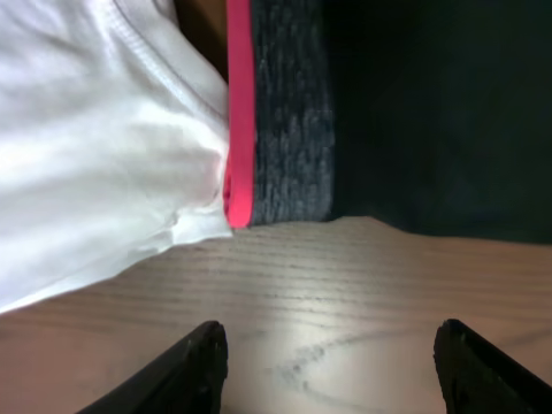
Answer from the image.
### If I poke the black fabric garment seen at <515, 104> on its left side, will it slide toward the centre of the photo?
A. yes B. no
B. no

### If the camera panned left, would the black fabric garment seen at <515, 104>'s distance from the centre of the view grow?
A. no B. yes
B. yes

